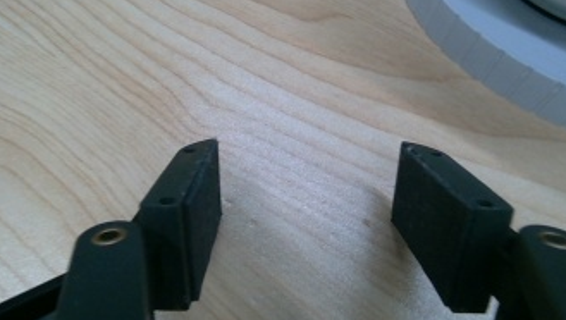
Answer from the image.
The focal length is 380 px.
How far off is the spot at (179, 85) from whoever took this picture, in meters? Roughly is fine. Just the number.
0.13
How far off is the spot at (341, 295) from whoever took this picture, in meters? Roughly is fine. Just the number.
0.10
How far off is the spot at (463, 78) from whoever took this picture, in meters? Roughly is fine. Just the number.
0.13
